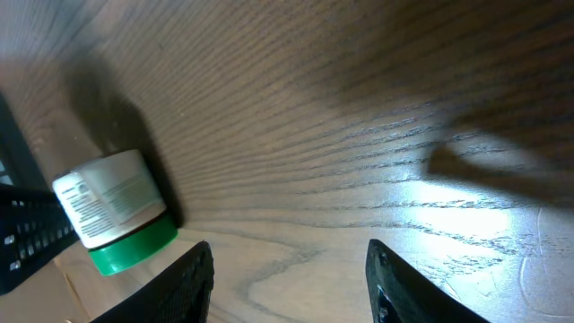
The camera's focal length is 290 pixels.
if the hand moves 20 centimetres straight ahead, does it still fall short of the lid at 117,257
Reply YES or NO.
NO.
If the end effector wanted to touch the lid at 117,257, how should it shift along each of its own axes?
The gripper should go 12.9 centimetres to the left, 8.9 centimetres down and 9.8 centimetres forward.
